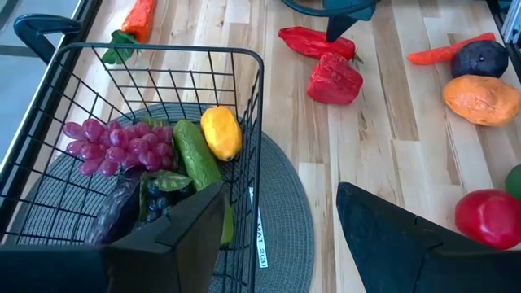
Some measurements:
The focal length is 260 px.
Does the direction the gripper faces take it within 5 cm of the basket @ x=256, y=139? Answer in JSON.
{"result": true}
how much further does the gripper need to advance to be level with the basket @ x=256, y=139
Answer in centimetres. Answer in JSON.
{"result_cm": 12.7}
